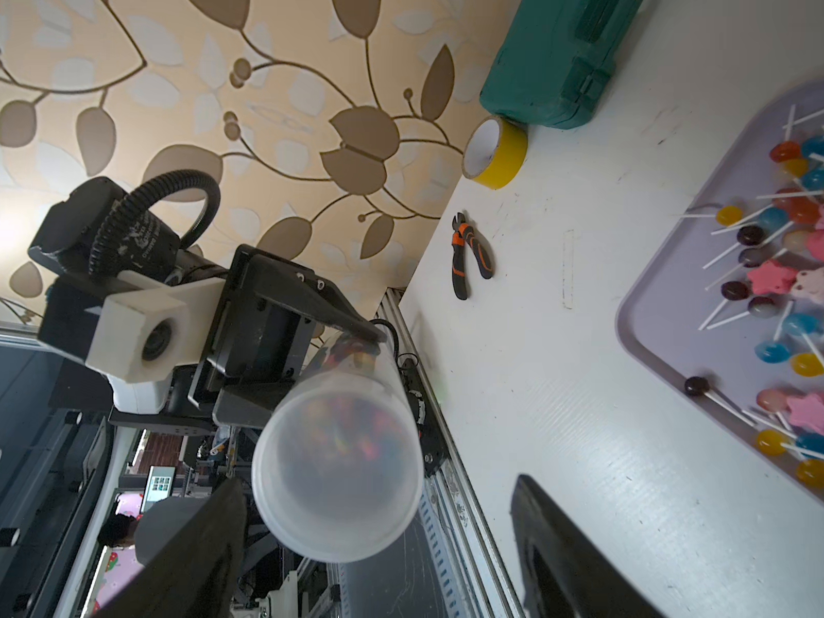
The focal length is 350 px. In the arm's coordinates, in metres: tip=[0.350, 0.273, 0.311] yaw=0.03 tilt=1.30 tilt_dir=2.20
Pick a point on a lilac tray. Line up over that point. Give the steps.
Lilac tray: pixel (667, 303)
Where the gripper would land: (805, 495)
Offset right in the image ≈ -0.029 m
Offset up in the image ≈ 0.135 m
Image right, in the arm's axes = (cos(yaw), sin(yaw)) = (cos(0.03), sin(0.03)) = (1.000, 0.030)
Image up, in the arm's axes = (-sin(yaw), cos(yaw)) = (-0.030, 1.000)
Move = offset right · image right + offset up · image up = -0.029 · (1.000, 0.030) + 0.135 · (-0.030, 1.000) = (-0.033, 0.134) m
Goal = tip + move = (0.350, 0.273) + (-0.033, 0.134) = (0.317, 0.407) m
Length of the move = √((-0.033)² + 0.134²) = 0.138 m
Lined up before moving (within 0.02 m)? 0.138 ≥ 0.02, so no
